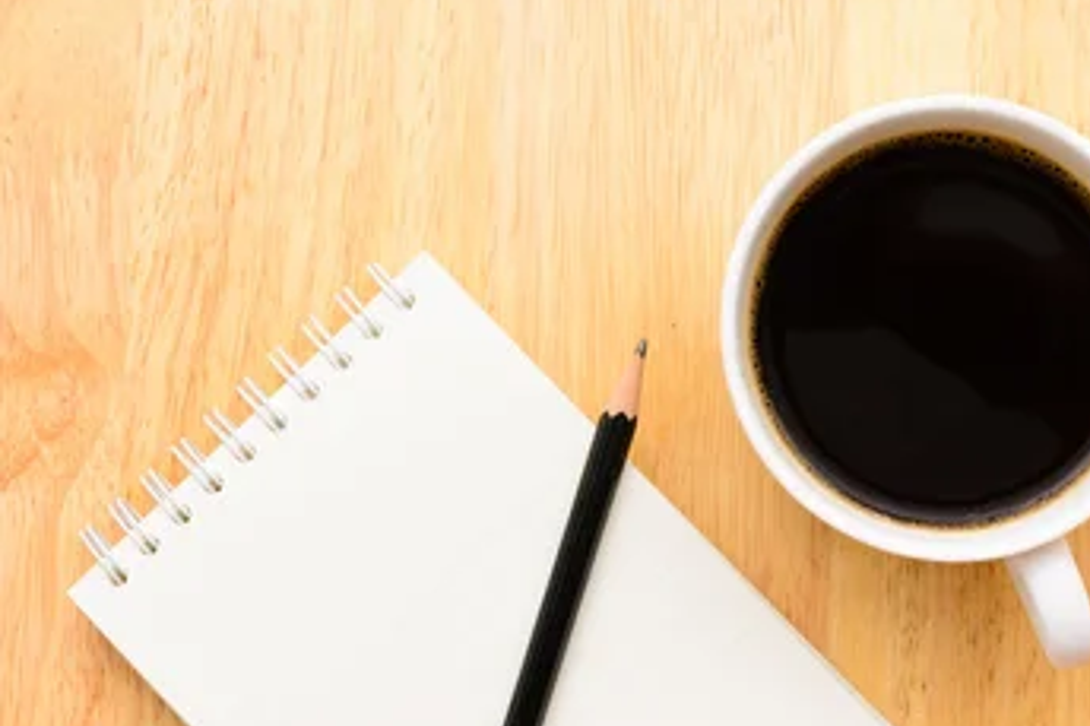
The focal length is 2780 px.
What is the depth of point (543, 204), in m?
0.52
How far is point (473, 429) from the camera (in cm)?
51.7
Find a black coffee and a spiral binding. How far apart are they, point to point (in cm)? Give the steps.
Black coffee: pixel (945, 328), depth ≈ 49.8 cm
Spiral binding: pixel (236, 432), depth ≈ 51.7 cm
Difference across the image ≈ 13.1 cm
Depth difference = 51.7 − 49.8 = 1.9 cm
Straight-line distance = √(difference across the image² + depth difference²) = √(13.1² + 1.9²) = 13.2 cm
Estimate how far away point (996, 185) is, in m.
0.49
